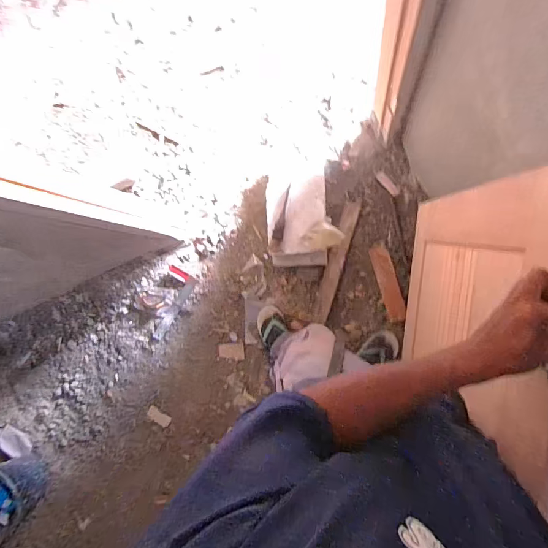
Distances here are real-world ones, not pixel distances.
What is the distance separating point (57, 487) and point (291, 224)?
149.9 cm

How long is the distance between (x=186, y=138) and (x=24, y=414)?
1406mm

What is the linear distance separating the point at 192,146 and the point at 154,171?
0.189 m

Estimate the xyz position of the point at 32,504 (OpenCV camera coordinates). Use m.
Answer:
(-1.011, 0.965, 1.531)

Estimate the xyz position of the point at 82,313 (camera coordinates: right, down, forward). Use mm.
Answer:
(-800, 165, 1525)

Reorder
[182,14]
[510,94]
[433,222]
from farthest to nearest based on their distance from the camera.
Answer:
1. [182,14]
2. [433,222]
3. [510,94]

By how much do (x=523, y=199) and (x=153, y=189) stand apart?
4.252 ft

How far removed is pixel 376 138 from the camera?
1265 millimetres

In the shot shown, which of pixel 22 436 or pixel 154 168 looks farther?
pixel 22 436

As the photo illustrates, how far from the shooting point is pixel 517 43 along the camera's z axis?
0.496 meters

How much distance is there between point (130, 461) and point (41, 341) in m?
0.671

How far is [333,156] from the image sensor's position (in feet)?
4.515

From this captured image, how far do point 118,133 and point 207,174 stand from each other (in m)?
0.433

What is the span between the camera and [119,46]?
4.983 ft

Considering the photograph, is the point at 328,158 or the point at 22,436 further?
the point at 22,436

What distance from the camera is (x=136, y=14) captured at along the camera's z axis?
149.0 cm

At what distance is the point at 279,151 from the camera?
1431 mm

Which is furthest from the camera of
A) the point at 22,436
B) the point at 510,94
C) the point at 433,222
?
the point at 22,436

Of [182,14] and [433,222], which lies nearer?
[433,222]

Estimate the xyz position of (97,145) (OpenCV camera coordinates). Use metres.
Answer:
(-0.746, -0.544, 1.546)

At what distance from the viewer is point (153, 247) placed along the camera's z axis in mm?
1429

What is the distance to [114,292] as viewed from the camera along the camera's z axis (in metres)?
1.484

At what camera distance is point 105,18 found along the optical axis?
1.506 metres
